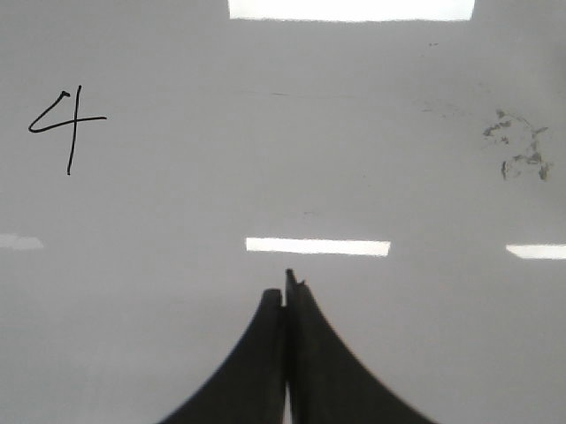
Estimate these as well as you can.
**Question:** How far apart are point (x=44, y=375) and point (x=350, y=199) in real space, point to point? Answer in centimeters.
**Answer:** 26.5cm

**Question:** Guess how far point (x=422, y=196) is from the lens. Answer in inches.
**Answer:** 13.5in

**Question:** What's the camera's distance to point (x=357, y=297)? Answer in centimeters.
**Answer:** 33.1cm

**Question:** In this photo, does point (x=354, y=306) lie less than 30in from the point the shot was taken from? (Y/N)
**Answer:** Y

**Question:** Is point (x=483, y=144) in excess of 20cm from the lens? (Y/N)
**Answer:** Y

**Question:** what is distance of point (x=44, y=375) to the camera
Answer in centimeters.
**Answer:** 32.4cm

